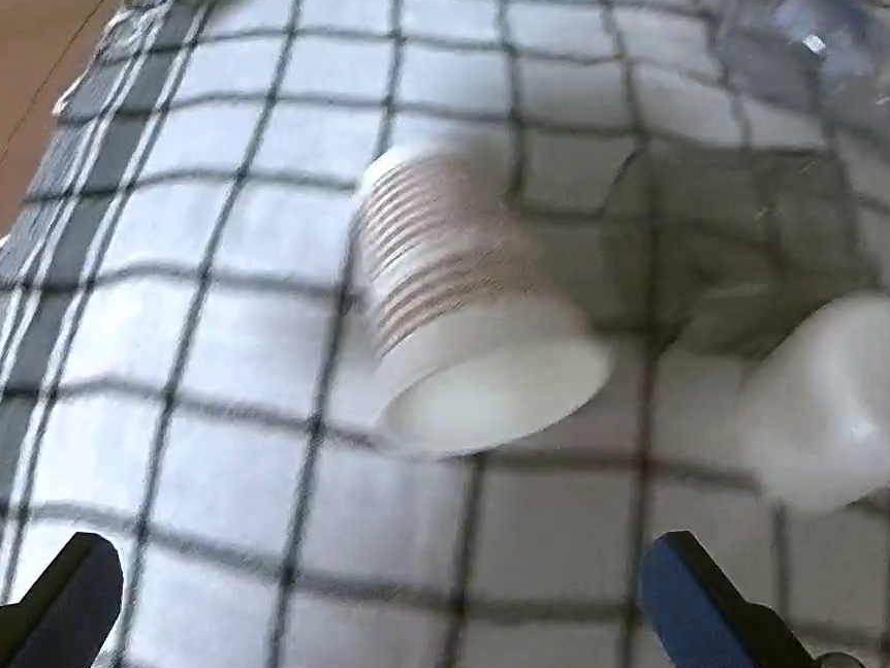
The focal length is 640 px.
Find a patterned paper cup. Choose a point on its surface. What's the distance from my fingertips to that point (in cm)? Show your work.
Where the fingertips would meet: at (378, 522), depth: about 13.1 cm
Patterned paper cup: at (488, 357), depth: about 17.3 cm
Ahead = object depth - fingertip depth = 17.3 - 13.1 = 4.2 cm
Right of the fingertips: about 3.0 cm
Down from the fingertips: about -3.5 cm
Distance = sqrt(ahead^2 + right^2 + down^2) = sqrt(4.2^2 + 3.0^2 + (-3.5)^2) = 6.2 cm
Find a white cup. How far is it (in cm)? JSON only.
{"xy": [838, 413], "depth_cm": 15.3}
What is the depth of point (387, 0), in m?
0.32
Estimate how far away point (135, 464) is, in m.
0.23
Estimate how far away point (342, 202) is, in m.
0.27
